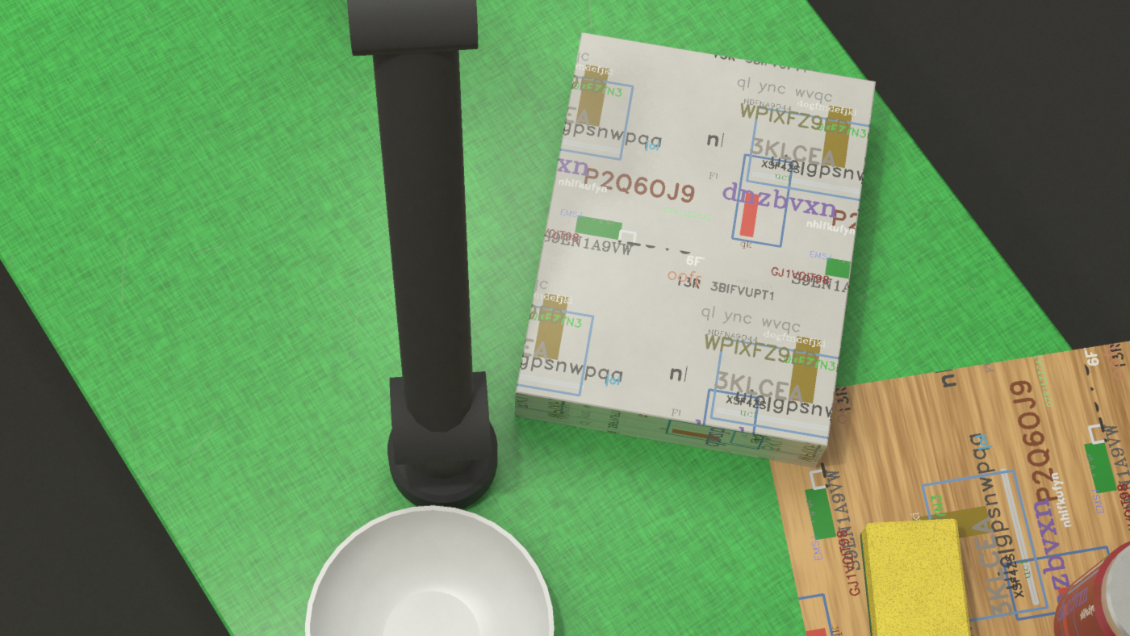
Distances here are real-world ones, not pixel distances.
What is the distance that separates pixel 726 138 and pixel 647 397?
19.3cm

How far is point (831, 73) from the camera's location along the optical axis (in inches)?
60.75

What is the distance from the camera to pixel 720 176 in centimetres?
145.3

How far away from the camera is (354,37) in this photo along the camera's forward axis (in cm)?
100.5

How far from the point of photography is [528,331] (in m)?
1.412

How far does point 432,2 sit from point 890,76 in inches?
51.93

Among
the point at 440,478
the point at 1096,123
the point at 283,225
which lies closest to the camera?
the point at 440,478

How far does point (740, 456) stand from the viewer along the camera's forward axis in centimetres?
144.9

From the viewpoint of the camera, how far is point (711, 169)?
4.771 ft

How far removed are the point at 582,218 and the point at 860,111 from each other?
0.207m

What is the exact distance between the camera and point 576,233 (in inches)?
56.52

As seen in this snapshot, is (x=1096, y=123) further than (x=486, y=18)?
Yes

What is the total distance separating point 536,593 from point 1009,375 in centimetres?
36.4

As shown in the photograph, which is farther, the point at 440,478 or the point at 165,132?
the point at 165,132

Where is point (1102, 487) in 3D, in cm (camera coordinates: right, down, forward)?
(36.3, 11.5, 145.1)

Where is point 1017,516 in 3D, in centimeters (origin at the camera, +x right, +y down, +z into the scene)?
(30.4, 13.3, 144.2)

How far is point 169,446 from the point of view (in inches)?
56.59
